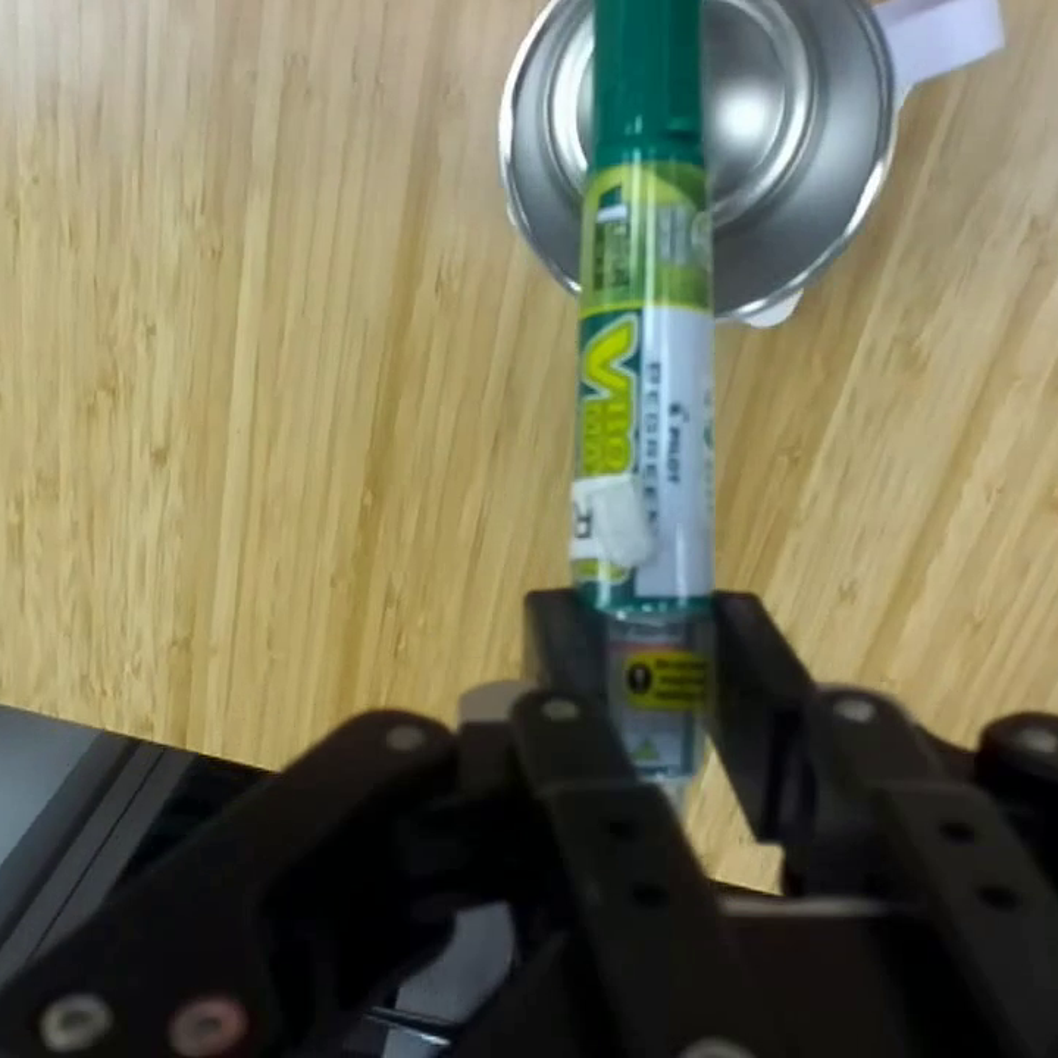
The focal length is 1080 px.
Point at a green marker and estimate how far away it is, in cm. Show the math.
Position in the image: (647, 397)
Edge pixels: (577, 404), (712, 404)
Apparent size = 712 - 577 = 135 px
Physical size ≈ 2.2 cm
Distance from the camera = focal length · physical size / apparent size = 1080 · 2.2 / 135 = 17.6 cm
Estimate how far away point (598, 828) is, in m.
0.098
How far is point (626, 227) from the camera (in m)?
0.179
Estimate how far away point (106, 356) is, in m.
0.419
